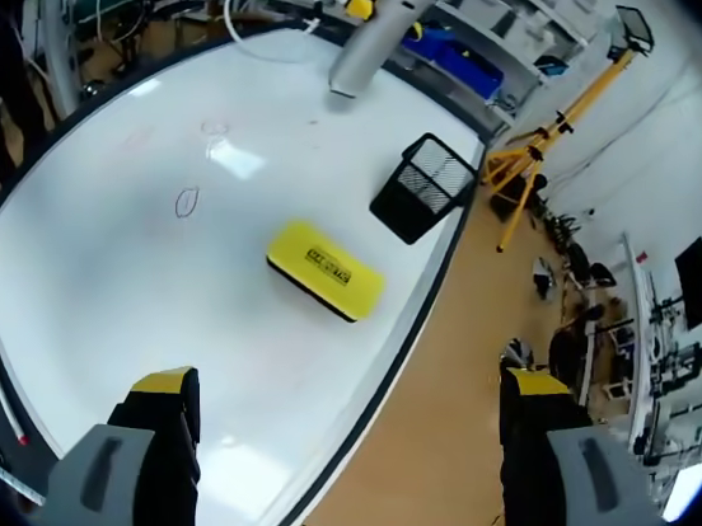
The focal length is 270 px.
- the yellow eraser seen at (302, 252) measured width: 51mm
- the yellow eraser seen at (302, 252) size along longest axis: 111mm
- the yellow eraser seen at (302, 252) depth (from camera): 243mm
